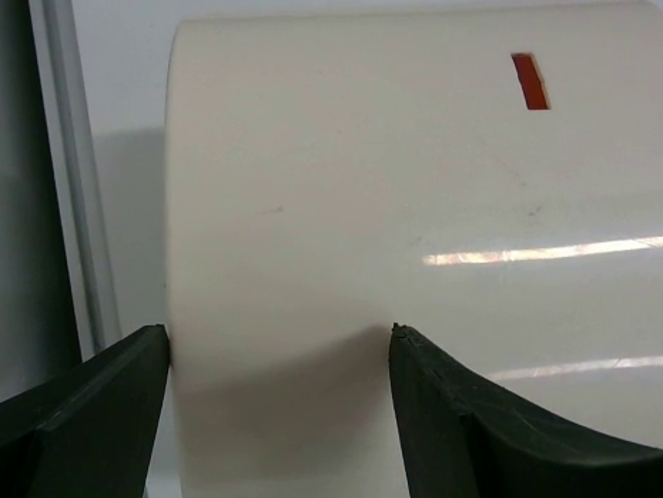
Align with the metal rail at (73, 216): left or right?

left

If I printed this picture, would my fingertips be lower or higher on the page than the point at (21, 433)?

higher

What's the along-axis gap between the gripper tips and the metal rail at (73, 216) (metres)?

approx. 0.210 m

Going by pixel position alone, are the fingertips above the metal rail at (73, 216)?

no

